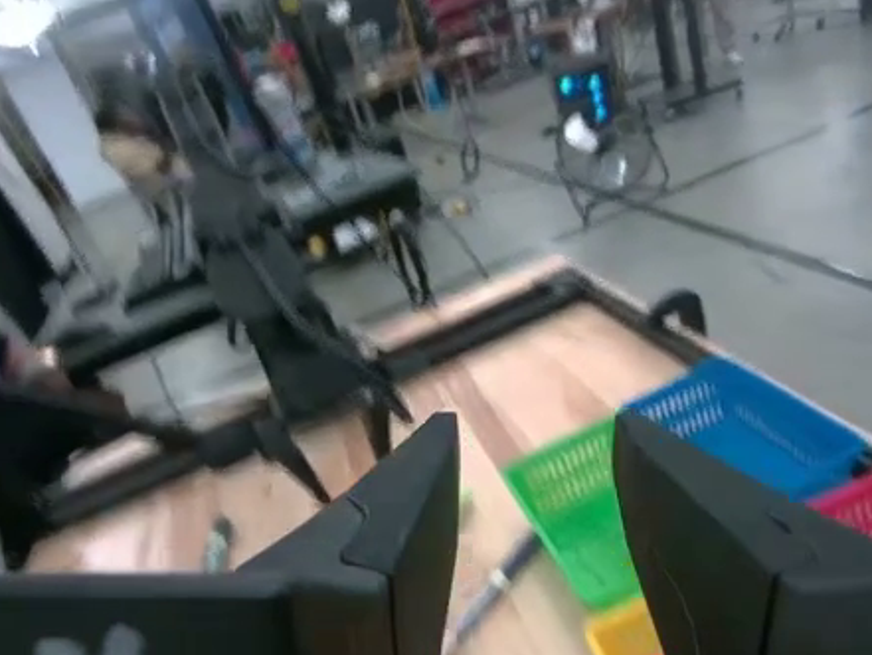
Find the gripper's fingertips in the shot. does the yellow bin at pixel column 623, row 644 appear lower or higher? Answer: Lower
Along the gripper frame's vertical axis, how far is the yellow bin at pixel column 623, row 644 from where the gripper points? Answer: Down by 25.4 cm
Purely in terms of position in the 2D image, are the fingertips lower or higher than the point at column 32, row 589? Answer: Higher
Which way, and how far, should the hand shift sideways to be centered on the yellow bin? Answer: Right by 7.8 cm
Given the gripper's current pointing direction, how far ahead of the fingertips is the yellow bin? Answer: Approximately 19.2 cm
